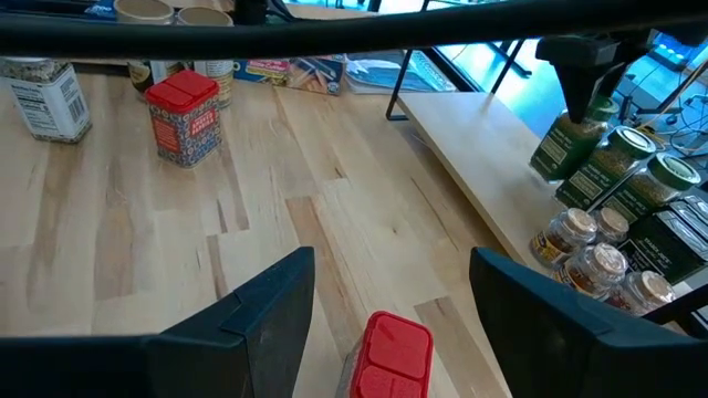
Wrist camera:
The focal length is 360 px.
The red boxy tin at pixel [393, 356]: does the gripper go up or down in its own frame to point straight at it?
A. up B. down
B.
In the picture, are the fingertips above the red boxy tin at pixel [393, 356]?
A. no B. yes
B.
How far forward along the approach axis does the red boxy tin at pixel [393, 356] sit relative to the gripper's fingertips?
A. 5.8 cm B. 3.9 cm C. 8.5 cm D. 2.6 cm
C.
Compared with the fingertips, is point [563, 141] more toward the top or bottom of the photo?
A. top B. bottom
A.
